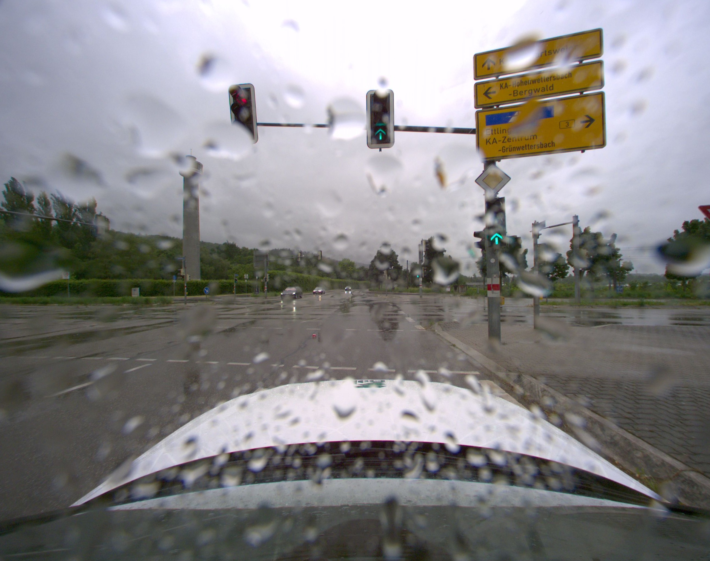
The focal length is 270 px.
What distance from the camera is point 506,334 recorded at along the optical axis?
758cm

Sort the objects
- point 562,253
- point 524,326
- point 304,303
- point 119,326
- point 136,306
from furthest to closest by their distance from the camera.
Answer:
point 562,253
point 136,306
point 304,303
point 119,326
point 524,326

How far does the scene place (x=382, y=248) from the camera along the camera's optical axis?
2117 inches

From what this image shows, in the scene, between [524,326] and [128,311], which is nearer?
[524,326]

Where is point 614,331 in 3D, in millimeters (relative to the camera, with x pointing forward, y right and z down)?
(7989, 7645, 1555)

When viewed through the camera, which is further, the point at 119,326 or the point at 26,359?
the point at 119,326

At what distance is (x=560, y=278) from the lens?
49.0 m

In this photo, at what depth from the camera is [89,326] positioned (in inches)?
427

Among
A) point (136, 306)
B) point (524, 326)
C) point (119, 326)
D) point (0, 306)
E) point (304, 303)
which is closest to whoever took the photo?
point (524, 326)

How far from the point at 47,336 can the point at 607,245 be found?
48.1 m

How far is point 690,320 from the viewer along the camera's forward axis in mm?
10163

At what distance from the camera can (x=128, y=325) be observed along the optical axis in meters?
10.9

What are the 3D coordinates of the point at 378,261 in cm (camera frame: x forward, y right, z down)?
(5292, 360, -340)

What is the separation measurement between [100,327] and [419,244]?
27.0 metres

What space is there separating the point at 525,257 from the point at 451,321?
3352cm

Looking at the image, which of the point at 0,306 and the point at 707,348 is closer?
the point at 707,348

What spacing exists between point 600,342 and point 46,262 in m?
116

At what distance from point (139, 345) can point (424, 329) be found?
8123mm

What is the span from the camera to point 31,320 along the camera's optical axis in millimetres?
13505

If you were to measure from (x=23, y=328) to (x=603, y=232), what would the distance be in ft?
165

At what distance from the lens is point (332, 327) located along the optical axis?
934 centimetres

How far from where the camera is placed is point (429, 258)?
44718mm

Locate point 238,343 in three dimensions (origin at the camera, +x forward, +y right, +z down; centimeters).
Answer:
(697, -319, 168)
